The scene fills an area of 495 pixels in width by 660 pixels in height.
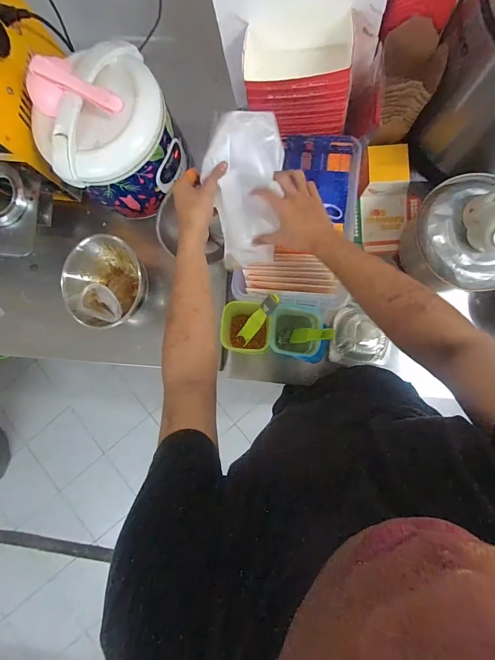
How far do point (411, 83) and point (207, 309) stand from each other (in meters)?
0.560

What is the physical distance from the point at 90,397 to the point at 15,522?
73.6 cm

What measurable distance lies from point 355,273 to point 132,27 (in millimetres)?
990

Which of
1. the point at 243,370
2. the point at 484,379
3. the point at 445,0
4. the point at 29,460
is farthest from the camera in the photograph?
the point at 29,460

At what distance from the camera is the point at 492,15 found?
0.475 m

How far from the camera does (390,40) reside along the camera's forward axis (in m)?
0.656

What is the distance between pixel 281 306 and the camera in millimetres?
658

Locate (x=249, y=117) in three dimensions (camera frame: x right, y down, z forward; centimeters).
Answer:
(0.4, -34.5, 52.8)

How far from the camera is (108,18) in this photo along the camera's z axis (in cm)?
86.1

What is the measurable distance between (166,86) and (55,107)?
2.000 ft

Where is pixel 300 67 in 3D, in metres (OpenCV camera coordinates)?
(0.106, -0.530, 0.655)

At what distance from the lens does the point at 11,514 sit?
5.447 feet

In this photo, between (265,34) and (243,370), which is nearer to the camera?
(265,34)

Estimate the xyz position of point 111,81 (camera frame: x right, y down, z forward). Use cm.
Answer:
(-24.0, -43.8, 57.2)

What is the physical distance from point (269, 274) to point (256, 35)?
43.5 cm

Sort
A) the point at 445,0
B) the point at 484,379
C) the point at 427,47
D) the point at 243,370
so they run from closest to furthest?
the point at 484,379 → the point at 445,0 → the point at 427,47 → the point at 243,370

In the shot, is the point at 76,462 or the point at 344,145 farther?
the point at 76,462

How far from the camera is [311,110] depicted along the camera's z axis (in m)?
0.617

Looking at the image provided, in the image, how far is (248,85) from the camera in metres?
0.577

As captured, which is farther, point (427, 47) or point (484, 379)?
point (427, 47)

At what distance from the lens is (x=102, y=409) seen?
1702mm

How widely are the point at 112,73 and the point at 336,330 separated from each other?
645mm

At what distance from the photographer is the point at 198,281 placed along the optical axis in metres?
0.507
